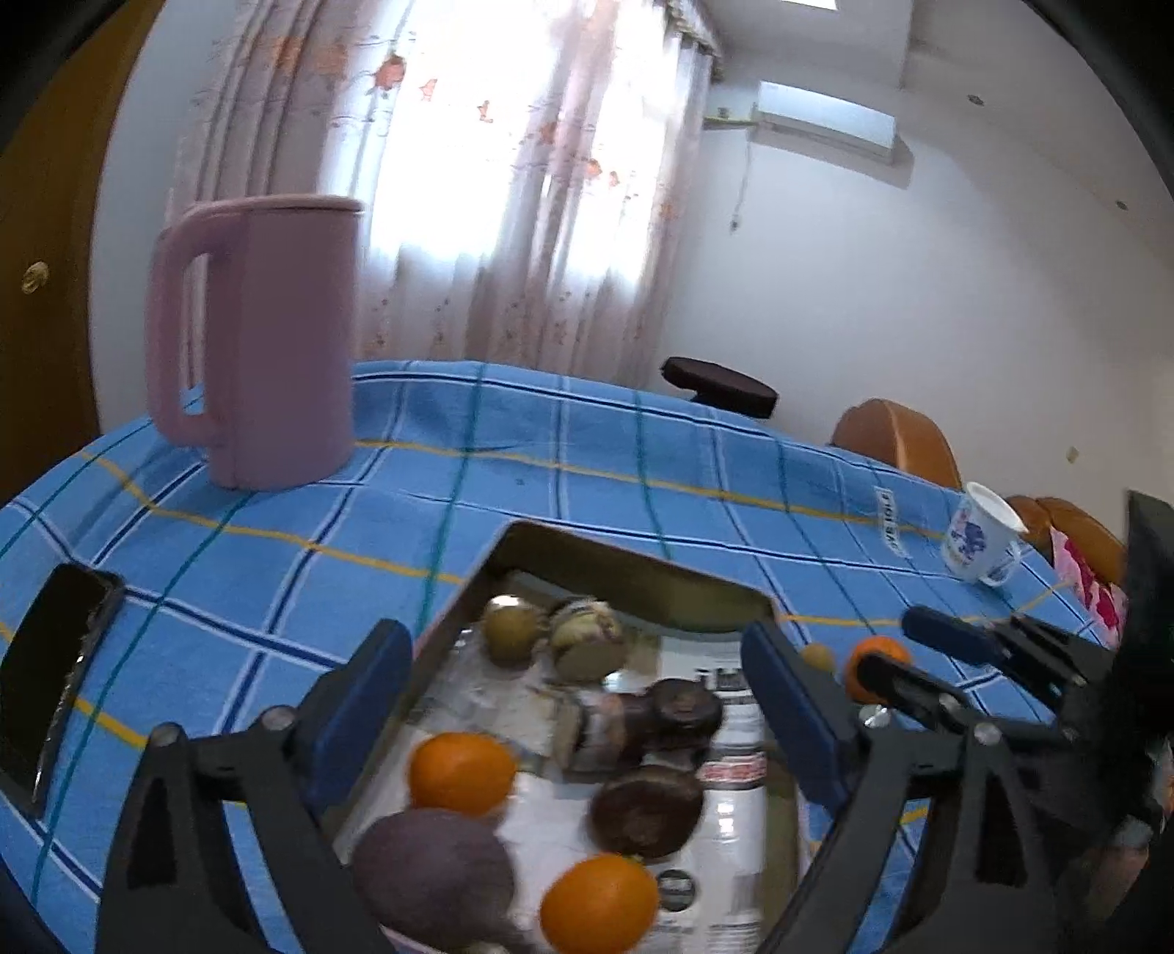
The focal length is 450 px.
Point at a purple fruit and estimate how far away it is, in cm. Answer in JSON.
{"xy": [434, 874], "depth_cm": 7.8}
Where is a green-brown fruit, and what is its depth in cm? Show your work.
Position in the image: (512, 633)
Endpoints: (480, 618), (536, 645)
Apparent size = sqrt((536 - 480)^2 + (645 - 618)^2) = 62 px
Actual size: about 2.9 cm
Depth = focal length * actual size / apparent size = 450 * 2.9 / 62 = 21.0 cm
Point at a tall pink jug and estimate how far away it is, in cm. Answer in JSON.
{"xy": [257, 346], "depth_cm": 23.3}
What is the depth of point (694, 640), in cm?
24.0
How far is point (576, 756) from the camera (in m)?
0.147
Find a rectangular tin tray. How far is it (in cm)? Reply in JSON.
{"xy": [639, 580], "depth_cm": 23.6}
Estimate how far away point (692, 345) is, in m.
2.453
